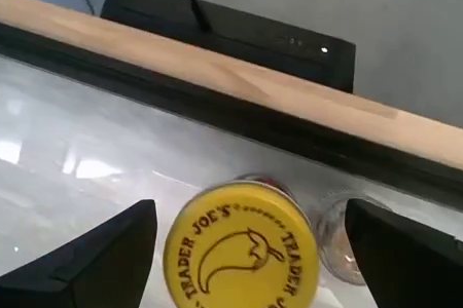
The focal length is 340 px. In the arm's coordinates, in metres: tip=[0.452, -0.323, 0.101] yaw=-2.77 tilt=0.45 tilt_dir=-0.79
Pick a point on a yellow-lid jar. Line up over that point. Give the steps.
Yellow-lid jar: pixel (242, 249)
Where the gripper would land: (254, 212)
Offset right in the picture ~ -0.003 m
Offset up in the picture ~ -0.011 m
Picture right, in the arm's axes = (cos(yaw), sin(yaw)) = (cos(-2.77), sin(-2.77)) = (-0.932, -0.363)
Picture up, in the arm's axes = (-sin(yaw), cos(yaw)) = (0.363, -0.932)
Move = offset right * picture right + offset up * picture up = -0.003 * (-0.932, -0.363) + (-0.011) * (0.363, -0.932) = (-0.001, 0.011) m
Target = tip + move = (0.452, -0.323) + (-0.001, 0.011) = (0.451, -0.312) m
Distance to move = sqrt((-0.001)**2 + 0.011**2) = 0.011 m
Already lined up (within 0.02 m)? 0.011 < 0.02, so yes
